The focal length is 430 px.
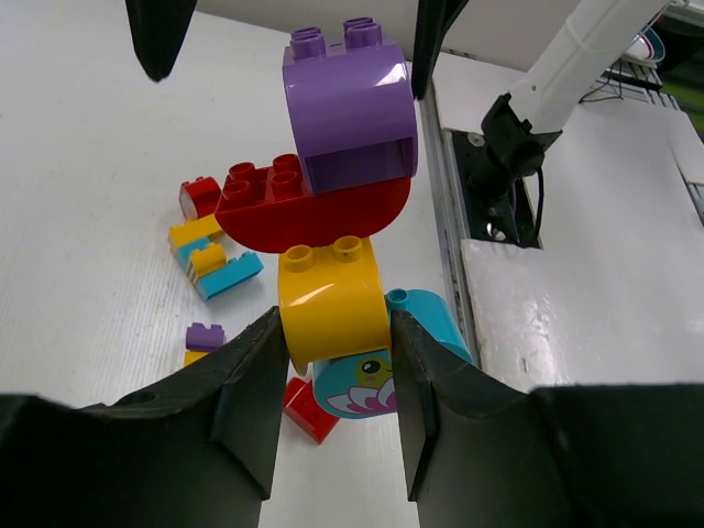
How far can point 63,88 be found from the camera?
515 millimetres

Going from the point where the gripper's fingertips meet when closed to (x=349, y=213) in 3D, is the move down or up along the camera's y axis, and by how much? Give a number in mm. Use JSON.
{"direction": "up", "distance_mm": 34}

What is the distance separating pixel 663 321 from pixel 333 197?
676mm

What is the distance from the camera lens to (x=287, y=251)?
0.139 meters

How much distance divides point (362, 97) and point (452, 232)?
496mm

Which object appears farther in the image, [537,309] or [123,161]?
[537,309]

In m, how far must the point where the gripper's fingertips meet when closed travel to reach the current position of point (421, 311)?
0.040

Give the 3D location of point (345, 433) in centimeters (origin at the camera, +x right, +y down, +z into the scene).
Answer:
(-0.9, 16.2, 42.5)

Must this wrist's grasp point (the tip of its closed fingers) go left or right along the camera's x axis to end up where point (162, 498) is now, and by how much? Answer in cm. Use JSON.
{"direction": "left", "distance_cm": 2.0}

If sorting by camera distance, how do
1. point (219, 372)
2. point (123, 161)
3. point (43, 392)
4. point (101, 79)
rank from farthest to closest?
point (101, 79) > point (123, 161) > point (43, 392) > point (219, 372)

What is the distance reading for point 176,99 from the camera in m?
0.556

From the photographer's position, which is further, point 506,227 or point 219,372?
point 506,227

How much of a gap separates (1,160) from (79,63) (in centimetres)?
17.1

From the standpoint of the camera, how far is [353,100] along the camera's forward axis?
0.355 ft

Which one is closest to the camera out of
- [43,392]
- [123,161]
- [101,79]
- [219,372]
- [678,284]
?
[219,372]

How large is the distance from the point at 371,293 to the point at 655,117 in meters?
1.037

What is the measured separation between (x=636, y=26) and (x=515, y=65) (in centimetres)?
43.6

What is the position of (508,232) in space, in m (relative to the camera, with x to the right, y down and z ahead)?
(0.218, -0.053, 0.610)

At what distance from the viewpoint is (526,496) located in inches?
1.51

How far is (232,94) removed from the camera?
588mm

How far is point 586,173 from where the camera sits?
733mm

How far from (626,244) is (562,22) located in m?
0.396

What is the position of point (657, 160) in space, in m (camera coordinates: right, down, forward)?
(0.580, -0.211, 0.817)

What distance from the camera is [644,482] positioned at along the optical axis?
0.030 meters

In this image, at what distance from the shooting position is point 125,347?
40.4cm

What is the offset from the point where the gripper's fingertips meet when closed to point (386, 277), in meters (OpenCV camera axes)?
(0.044, -0.007, 0.373)

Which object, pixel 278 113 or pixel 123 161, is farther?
pixel 278 113
